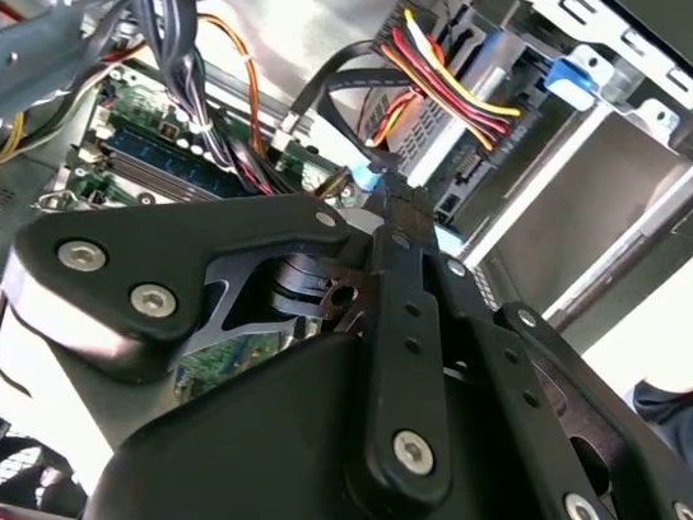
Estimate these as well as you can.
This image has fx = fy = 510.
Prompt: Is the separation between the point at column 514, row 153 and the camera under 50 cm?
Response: yes

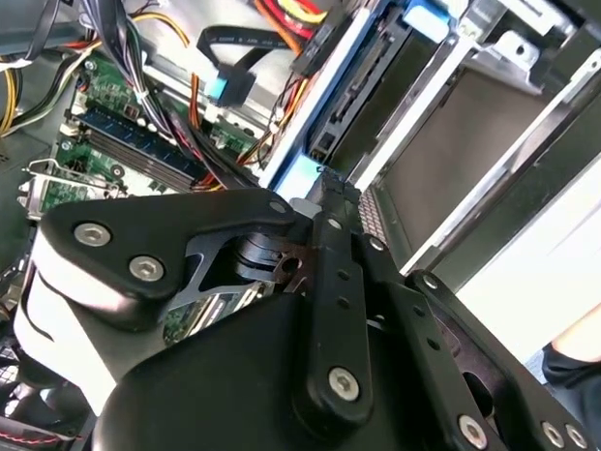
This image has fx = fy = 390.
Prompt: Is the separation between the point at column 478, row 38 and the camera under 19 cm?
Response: yes

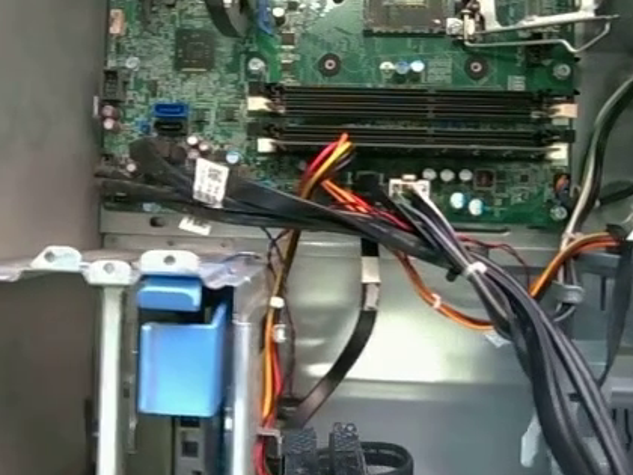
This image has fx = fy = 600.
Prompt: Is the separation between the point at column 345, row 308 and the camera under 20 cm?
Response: no

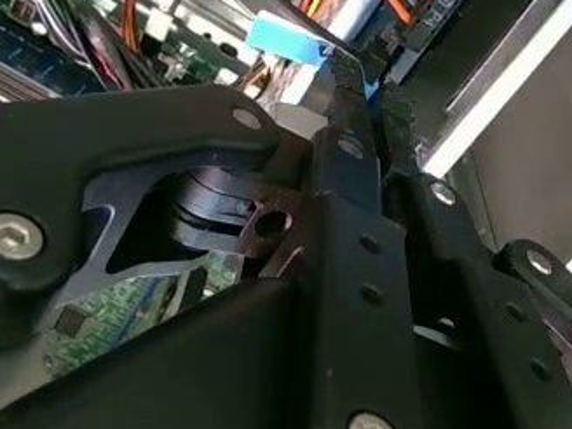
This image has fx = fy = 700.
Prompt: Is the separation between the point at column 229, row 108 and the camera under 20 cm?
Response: yes

